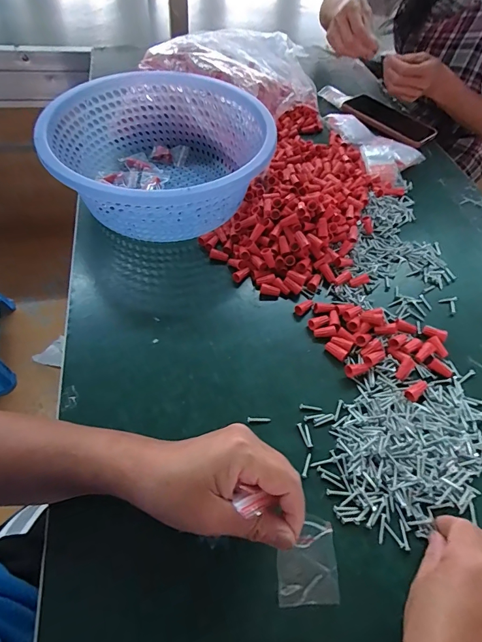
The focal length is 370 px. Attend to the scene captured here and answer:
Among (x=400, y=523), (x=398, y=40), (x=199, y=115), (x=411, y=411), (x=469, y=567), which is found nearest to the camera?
(x=469, y=567)

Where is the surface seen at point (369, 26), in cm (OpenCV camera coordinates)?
(21.7, -50.1, 59.8)

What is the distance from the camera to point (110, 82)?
0.492 meters

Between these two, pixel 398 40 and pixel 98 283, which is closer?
pixel 98 283

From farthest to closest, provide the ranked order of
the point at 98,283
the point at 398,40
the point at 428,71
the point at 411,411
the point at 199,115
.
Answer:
the point at 398,40, the point at 428,71, the point at 199,115, the point at 98,283, the point at 411,411

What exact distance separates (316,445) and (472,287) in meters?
0.282

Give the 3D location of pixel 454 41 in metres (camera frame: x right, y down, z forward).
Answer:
(0.415, -0.545, 0.691)

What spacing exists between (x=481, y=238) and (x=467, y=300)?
0.127m

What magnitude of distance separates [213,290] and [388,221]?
10.44 inches

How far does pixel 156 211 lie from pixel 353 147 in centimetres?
36.5

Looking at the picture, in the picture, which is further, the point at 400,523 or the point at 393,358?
the point at 393,358

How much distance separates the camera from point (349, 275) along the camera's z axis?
433 millimetres

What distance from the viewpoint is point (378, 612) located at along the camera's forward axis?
272 mm

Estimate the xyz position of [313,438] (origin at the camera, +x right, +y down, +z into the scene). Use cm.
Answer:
(6.4, 10.2, 33.4)

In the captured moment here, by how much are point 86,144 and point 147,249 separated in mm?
195

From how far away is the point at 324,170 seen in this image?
517mm

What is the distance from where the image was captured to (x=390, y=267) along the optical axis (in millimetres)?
456

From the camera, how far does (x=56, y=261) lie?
4.910 feet

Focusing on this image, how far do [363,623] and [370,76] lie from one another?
0.925 metres

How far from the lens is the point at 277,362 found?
0.379 metres

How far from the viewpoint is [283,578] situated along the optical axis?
25.7 cm

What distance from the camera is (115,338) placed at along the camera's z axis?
38.1cm

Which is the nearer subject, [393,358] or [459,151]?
[393,358]
